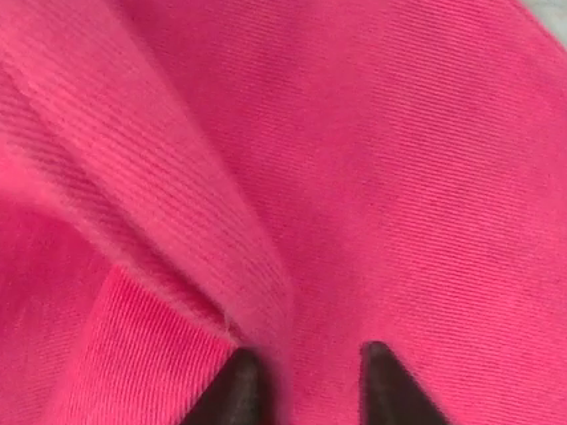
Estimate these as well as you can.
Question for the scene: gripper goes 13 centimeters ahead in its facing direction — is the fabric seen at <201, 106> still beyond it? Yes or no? No
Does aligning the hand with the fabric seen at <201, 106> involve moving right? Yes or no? No
